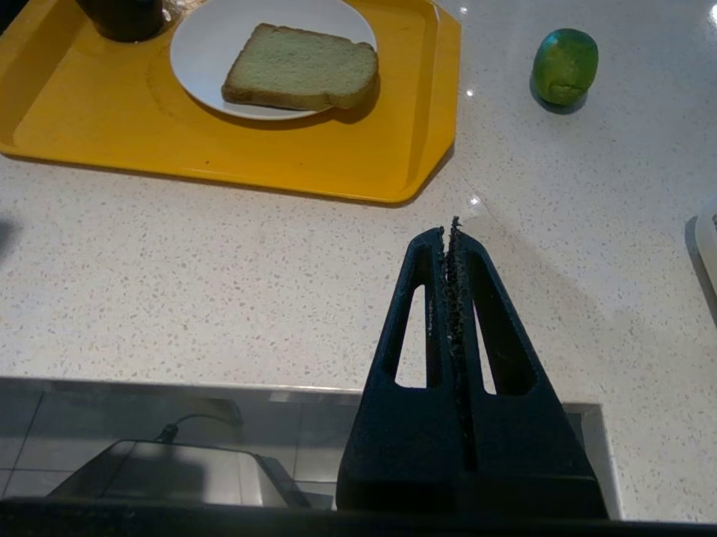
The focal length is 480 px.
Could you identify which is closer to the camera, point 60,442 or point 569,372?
point 569,372

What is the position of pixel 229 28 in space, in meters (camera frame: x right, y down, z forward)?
(-0.133, -0.250, 0.511)

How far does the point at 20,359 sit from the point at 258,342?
165mm

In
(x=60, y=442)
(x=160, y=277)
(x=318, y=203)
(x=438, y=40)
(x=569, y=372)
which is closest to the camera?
(x=569, y=372)

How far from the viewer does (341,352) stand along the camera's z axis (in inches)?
14.28

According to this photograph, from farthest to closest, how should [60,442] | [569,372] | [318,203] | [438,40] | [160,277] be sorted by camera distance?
[60,442] > [438,40] > [318,203] > [160,277] > [569,372]

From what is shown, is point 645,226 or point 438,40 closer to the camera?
point 645,226

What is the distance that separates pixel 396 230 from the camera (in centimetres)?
41.4

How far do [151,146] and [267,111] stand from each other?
0.358ft

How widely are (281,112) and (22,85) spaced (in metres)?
0.237

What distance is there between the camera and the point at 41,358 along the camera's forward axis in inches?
14.12

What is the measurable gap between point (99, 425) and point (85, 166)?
3.022 feet

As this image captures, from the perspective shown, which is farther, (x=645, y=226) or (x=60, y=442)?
(x=60, y=442)

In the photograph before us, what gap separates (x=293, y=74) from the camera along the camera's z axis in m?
0.455

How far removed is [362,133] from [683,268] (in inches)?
12.56

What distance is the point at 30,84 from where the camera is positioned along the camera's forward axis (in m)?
0.471

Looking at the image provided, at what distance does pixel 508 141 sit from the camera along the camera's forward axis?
18.36 inches

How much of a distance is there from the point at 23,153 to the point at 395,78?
1.141 ft

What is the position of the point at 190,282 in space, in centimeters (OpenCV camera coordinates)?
(-13.1, 1.1, 38.9)

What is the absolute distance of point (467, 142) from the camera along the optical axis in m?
0.465

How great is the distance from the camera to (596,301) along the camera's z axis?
386mm

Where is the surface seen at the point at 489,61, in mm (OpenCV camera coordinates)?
(146, -230, 522)

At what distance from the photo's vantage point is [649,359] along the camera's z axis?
0.362 meters
